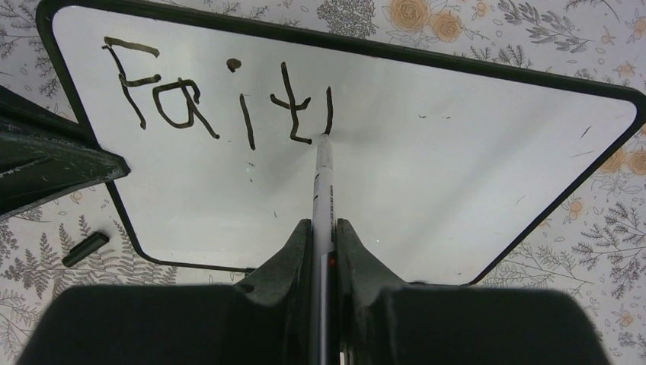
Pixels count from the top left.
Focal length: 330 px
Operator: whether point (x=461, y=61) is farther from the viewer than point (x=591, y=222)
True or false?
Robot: false
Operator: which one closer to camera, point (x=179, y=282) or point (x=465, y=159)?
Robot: Point (x=465, y=159), it seems.
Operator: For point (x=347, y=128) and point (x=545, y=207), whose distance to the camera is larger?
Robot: Looks like point (x=545, y=207).
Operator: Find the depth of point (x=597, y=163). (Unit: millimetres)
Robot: The depth is 192mm.
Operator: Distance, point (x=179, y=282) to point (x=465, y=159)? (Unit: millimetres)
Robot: About 276mm, straight-line.
